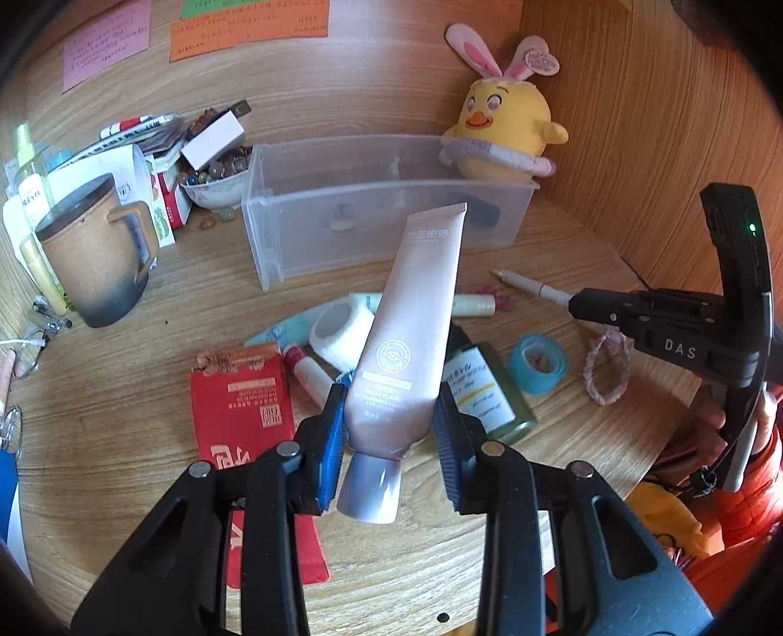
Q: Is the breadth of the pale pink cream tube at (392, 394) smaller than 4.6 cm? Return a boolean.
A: true
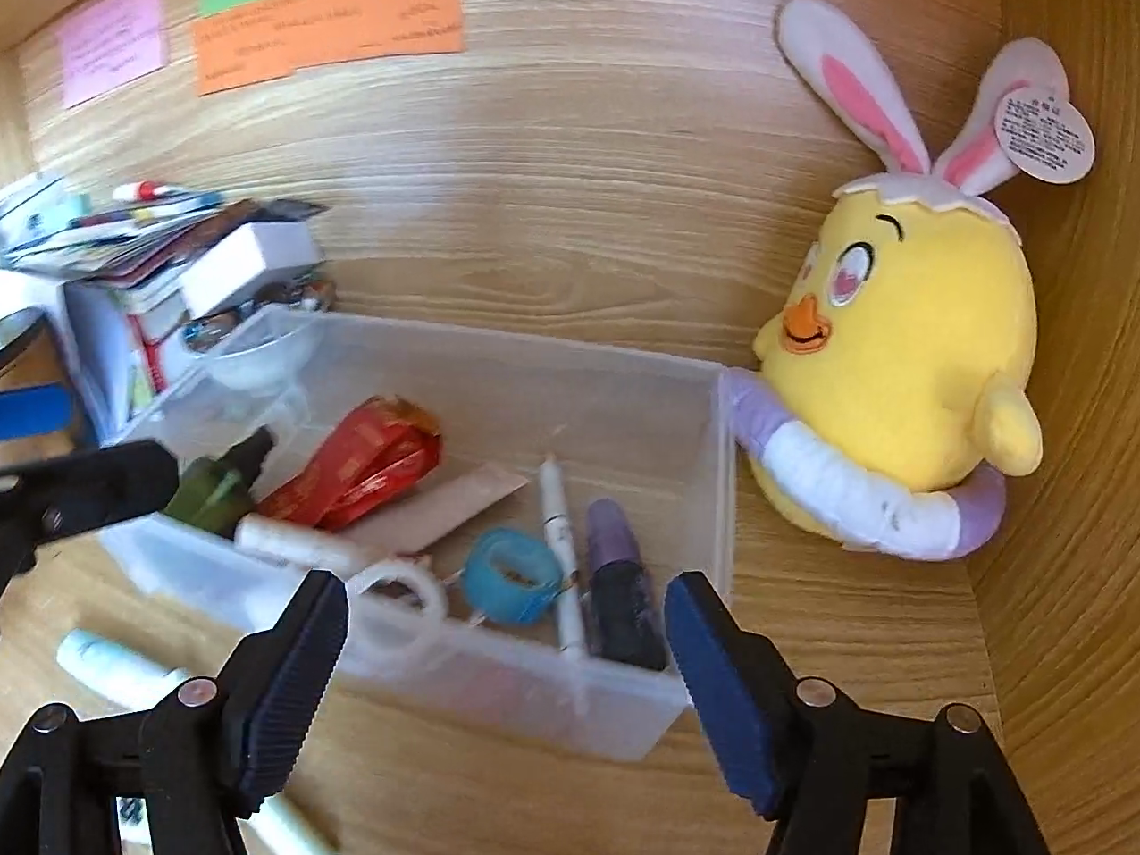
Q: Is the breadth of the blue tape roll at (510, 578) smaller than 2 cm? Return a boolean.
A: false
